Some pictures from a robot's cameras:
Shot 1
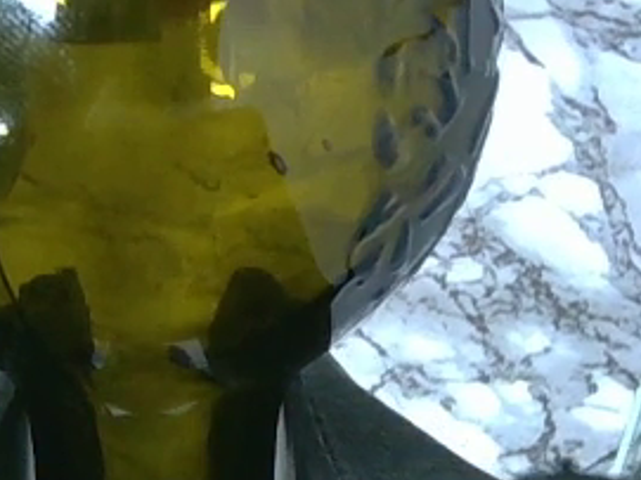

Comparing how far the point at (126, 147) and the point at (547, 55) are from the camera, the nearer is the point at (126, 147).
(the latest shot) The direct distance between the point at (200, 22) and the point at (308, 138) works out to 14mm.
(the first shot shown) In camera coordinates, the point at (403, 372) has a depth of 268mm.
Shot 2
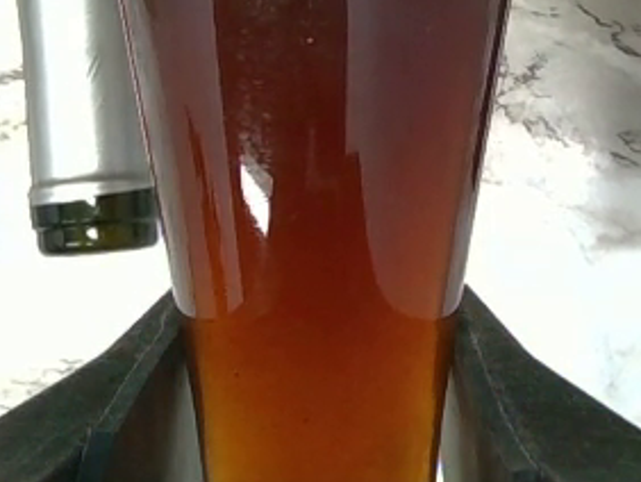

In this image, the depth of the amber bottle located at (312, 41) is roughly 98mm.
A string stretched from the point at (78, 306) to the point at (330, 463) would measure 191mm.
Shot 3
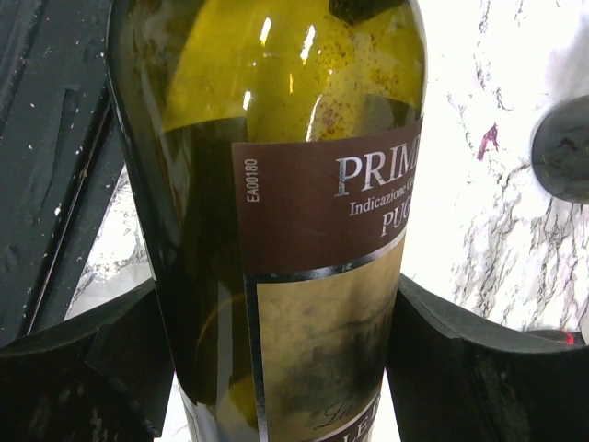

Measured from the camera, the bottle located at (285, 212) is 66mm away.
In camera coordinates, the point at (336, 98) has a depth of 62mm.
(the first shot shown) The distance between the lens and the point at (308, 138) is 79mm.
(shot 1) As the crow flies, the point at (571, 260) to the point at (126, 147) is 208mm.
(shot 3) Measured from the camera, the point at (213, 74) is 61mm away.
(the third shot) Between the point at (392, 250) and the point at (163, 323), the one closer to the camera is the point at (392, 250).
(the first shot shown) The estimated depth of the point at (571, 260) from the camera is 264mm.
